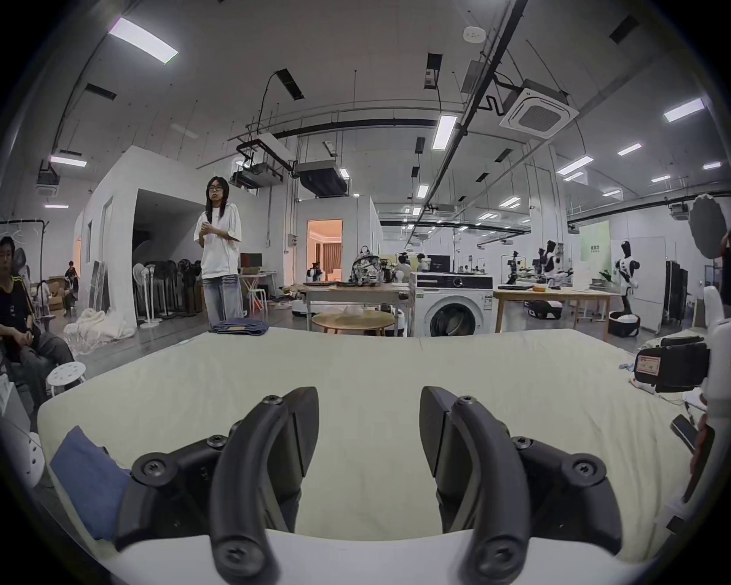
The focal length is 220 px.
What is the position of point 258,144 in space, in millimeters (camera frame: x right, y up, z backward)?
(-2259, 3132, -3496)

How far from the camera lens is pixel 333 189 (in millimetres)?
5696

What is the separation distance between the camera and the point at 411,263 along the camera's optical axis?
6.488m

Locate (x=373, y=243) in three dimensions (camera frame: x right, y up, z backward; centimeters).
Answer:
(26.2, 165.1, -714.7)

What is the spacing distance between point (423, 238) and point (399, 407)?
26.813ft

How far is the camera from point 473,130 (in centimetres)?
459.4

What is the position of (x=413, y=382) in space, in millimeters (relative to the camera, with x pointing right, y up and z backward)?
(135, -254, -577)

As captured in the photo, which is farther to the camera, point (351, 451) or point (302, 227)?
point (302, 227)

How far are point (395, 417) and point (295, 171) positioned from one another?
19.239ft

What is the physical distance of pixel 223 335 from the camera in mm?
838

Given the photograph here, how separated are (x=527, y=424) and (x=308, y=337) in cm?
88.8

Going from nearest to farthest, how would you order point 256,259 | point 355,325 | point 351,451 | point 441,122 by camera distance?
point 351,451
point 355,325
point 441,122
point 256,259

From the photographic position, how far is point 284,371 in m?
0.601

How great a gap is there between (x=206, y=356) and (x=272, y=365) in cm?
26.2

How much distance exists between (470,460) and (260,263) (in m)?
6.079

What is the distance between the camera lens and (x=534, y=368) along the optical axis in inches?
22.12

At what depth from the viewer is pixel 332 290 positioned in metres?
1.596

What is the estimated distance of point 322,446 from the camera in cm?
32.8

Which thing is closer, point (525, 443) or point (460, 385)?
point (525, 443)

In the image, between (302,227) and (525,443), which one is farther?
(302,227)

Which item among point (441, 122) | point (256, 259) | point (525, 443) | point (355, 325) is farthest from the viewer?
point (256, 259)

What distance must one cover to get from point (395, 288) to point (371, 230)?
5541mm

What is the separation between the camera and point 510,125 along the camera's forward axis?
2268 millimetres
